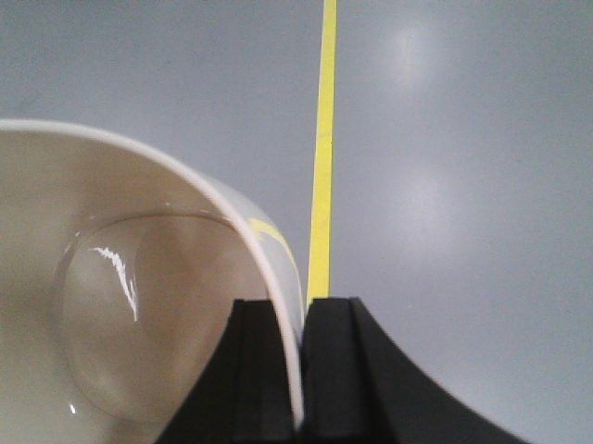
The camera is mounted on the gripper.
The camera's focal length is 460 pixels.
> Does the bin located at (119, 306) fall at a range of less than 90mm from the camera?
No.
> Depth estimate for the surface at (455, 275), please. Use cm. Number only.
119.2
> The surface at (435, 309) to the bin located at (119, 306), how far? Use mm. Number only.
1070
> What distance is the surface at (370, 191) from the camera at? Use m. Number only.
1.324
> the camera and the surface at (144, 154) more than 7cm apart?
Yes.
